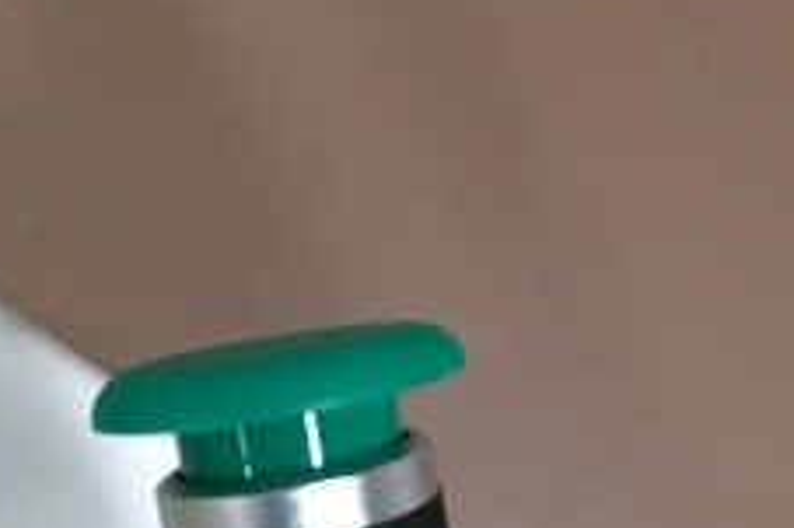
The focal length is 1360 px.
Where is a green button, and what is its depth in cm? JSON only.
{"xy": [281, 407], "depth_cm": 14.0}
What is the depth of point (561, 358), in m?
0.425
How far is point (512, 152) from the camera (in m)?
0.424
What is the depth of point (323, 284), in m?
0.410
